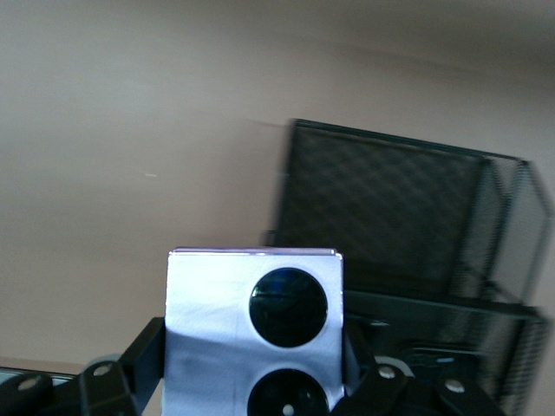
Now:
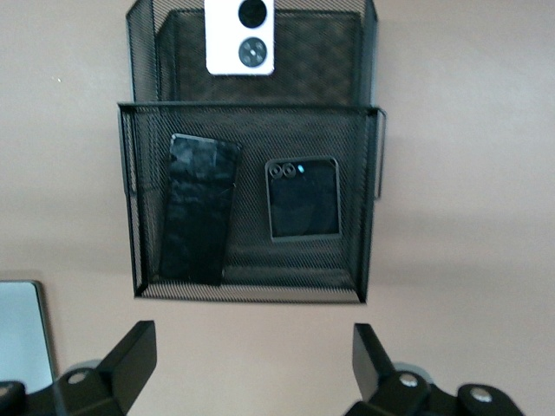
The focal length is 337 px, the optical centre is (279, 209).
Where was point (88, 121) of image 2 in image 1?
[174, 221]
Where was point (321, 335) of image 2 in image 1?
out of view
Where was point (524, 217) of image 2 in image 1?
out of view
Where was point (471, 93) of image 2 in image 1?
out of view
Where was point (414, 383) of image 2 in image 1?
on the gripper
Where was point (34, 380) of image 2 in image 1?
out of view
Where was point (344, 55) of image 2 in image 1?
[465, 197]
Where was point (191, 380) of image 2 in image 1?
out of view
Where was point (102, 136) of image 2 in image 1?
[187, 238]
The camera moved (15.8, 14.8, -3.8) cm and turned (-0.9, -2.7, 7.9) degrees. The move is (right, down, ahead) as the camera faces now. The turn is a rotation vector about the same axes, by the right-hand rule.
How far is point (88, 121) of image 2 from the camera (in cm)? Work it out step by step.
Same point in image 1: (174, 221)
Lens distortion: small
With the camera's turn undone = (174, 221) rotated by (0.9, 2.7, -7.9) degrees = (193, 229)
Parallax in y = 229 − 121 = 108 px
Pixels from centre = 229 − 209 = 20 px
Depth = (focal length × move down − pixels from centre × move ahead) ÷ parallax = (337 × 14.8 − 20 × (-3.8)) ÷ 108 = (4987.6 − (-76)) ÷ 108 = 5063.6 ÷ 108 = 46.9 cm
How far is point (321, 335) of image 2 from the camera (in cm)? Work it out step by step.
Same point in image 1: out of view, so can't triangulate
Depth by eye ≈ 52.6 cm
